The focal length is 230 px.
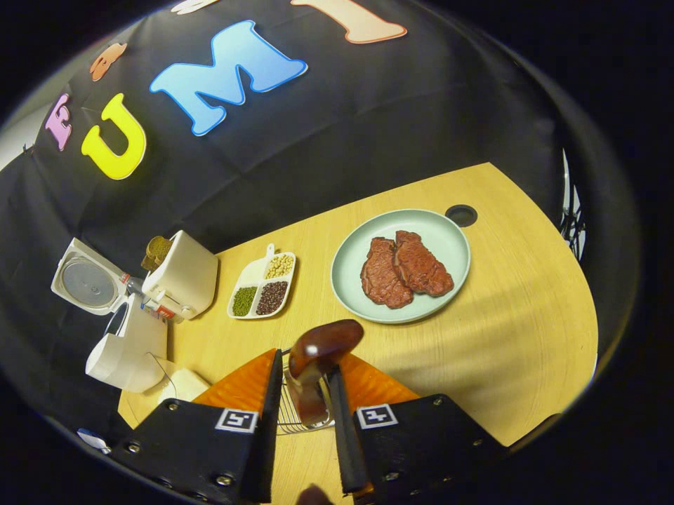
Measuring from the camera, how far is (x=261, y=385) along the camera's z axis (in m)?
0.087

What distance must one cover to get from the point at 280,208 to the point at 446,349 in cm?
53.0

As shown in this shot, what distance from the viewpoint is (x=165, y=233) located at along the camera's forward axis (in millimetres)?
631

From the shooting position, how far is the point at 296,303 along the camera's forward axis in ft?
1.145

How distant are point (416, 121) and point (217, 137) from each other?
47.4 centimetres

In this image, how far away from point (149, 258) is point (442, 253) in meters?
0.596

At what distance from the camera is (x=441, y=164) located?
465mm

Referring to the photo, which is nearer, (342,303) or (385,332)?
(385,332)

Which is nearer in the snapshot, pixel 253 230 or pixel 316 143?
pixel 316 143

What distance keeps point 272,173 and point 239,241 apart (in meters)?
0.282

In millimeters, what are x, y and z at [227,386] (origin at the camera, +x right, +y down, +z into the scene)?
(-49, 74, 80)

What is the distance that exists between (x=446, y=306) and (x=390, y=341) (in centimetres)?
8.0

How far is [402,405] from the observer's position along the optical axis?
6.7 centimetres

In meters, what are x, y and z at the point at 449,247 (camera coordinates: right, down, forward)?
(0.151, -0.008, 0.274)

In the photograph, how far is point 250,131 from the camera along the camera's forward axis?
428 mm

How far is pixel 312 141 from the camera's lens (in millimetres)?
449

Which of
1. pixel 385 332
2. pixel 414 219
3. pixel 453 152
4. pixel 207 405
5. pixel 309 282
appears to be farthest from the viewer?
pixel 453 152

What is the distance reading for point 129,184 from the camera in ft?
1.535

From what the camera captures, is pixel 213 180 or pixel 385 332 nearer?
pixel 385 332

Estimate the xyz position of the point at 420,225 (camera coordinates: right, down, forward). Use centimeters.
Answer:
(12.7, -4.5, 32.0)

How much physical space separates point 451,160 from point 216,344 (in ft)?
2.278

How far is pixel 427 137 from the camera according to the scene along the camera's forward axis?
42.1 cm

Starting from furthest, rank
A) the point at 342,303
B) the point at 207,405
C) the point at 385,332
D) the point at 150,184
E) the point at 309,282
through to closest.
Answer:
the point at 150,184, the point at 309,282, the point at 342,303, the point at 385,332, the point at 207,405
